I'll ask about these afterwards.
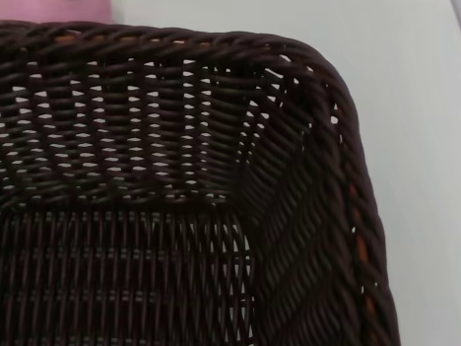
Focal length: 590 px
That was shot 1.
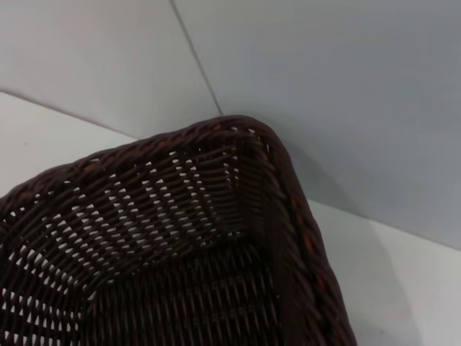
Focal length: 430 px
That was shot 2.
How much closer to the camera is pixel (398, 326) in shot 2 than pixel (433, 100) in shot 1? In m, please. 0.155
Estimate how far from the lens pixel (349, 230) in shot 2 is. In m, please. 0.342
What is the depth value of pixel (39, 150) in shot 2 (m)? 0.477
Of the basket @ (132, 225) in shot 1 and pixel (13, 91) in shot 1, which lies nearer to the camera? pixel (13, 91) in shot 1
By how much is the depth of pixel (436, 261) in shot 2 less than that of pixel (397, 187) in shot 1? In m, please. 0.093
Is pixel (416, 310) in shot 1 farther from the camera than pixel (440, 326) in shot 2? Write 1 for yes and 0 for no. 1
